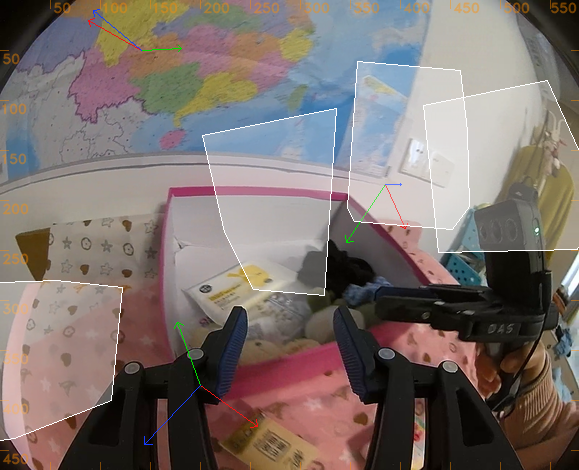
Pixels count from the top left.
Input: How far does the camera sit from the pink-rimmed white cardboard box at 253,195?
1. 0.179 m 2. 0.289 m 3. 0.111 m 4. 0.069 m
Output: 2. 0.289 m
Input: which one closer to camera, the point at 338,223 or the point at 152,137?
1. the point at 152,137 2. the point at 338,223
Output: 1. the point at 152,137
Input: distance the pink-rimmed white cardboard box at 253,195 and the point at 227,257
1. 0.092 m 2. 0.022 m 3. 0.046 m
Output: 1. 0.092 m
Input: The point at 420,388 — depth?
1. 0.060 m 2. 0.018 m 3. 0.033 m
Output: 1. 0.060 m
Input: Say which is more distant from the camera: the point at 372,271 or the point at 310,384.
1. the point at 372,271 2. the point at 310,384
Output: 1. the point at 372,271
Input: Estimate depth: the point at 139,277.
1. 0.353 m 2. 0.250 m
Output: 2. 0.250 m
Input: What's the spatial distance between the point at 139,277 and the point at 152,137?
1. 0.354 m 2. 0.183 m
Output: 2. 0.183 m
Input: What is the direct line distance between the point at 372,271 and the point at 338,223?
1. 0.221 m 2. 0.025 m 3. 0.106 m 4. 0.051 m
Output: 3. 0.106 m
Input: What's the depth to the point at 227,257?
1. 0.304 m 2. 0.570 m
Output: 1. 0.304 m
